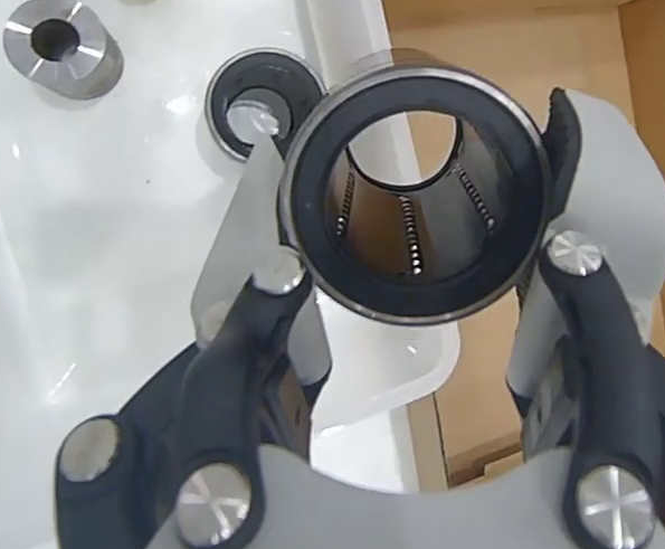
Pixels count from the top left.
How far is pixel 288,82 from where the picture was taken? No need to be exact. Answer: Roughly 23 cm
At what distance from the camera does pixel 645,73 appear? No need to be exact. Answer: Roughly 32 cm
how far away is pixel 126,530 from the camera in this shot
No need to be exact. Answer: Roughly 8 cm
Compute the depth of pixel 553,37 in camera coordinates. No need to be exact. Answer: Roughly 32 cm
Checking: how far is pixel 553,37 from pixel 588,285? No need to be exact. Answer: Roughly 30 cm
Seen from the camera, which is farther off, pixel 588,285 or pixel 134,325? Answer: Pixel 134,325
